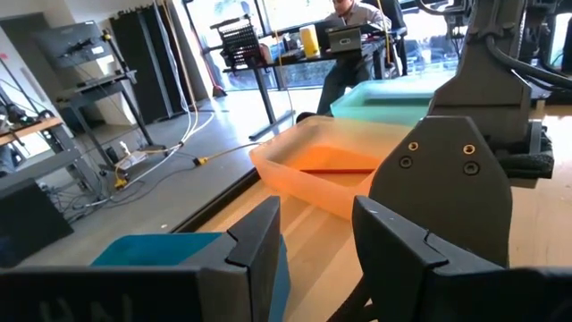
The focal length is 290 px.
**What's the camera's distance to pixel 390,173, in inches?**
6.2in

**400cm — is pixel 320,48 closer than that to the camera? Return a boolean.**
True

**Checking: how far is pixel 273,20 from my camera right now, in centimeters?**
373.4cm

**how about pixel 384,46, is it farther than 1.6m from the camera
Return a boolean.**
True

